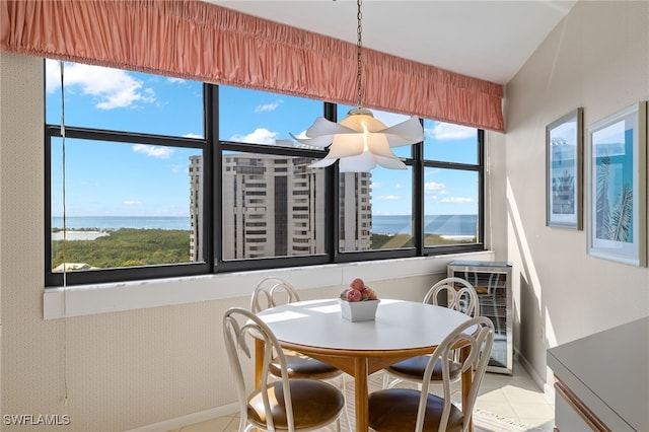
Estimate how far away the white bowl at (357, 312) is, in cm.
215.0
